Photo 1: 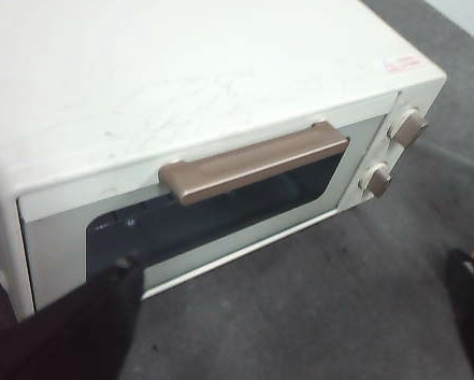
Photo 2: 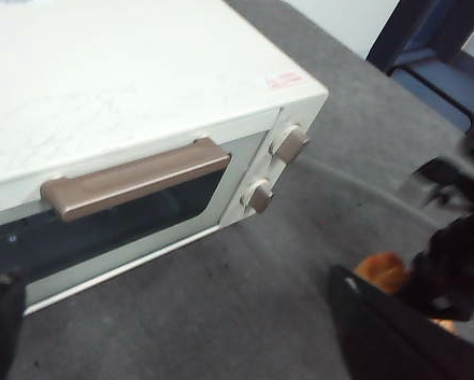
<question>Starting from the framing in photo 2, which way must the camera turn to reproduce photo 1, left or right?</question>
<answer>left</answer>
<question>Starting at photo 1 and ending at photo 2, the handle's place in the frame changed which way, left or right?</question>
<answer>left</answer>
